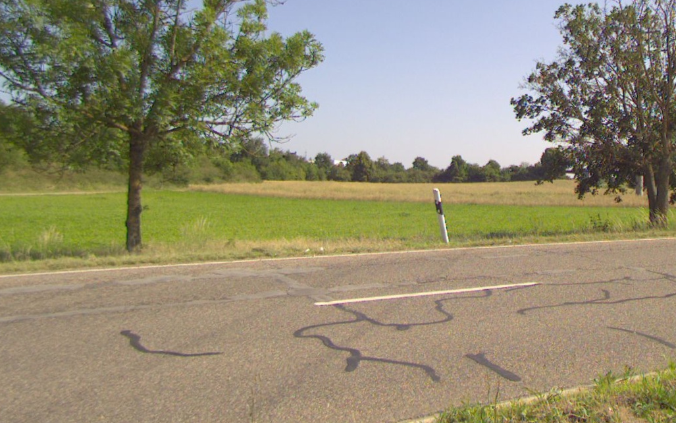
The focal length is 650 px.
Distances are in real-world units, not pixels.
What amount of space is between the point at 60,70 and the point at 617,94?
14.4 m

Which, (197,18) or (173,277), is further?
(197,18)

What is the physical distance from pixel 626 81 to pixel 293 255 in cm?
1245

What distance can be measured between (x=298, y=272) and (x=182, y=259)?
2082 mm

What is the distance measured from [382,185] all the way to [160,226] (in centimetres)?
4533

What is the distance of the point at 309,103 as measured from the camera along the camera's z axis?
12843 millimetres

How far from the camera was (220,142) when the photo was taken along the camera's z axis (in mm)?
11701

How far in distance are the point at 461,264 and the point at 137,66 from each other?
6.88 meters

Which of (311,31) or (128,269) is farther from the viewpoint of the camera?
(311,31)

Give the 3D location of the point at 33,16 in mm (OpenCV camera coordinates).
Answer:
(-4307, -2705, 9946)

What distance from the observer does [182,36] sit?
40.2 ft

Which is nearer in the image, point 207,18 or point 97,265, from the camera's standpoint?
point 97,265

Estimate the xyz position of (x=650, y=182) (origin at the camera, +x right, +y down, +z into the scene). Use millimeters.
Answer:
(8819, -735, 17311)

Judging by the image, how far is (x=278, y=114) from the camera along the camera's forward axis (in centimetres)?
1352

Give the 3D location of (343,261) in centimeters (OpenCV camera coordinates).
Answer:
(10, 70, 966)

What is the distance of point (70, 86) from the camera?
37.8ft

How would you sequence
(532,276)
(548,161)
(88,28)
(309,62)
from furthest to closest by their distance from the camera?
(548,161)
(309,62)
(88,28)
(532,276)

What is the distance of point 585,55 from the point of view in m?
16.8

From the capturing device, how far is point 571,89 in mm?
17529

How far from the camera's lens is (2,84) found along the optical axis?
10.4m

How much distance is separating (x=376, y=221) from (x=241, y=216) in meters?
5.33

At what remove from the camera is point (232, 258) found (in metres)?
9.85

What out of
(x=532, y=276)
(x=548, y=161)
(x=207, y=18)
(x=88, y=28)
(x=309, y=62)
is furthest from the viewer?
(x=548, y=161)
